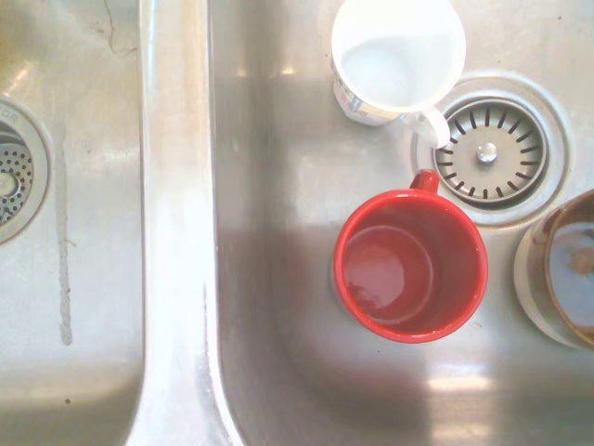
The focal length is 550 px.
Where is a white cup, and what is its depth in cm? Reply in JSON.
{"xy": [399, 50], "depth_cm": 39.7}
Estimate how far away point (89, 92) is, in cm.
42.2
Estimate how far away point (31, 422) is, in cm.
38.9
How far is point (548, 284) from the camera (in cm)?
34.8
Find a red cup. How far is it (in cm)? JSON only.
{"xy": [411, 267], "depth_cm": 41.4}
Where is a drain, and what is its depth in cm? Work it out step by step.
Location: (492, 163)
Edge pixels: (469, 201), (514, 103)
Span in pixels = sqrt((514 - 469)^2 + (201 - 103)^2) = 108 px
Physical span: about 8.2 cm
Distance = focal length * physical span / span in pixels = 550 * 8.2 / 108 = 41.8 cm
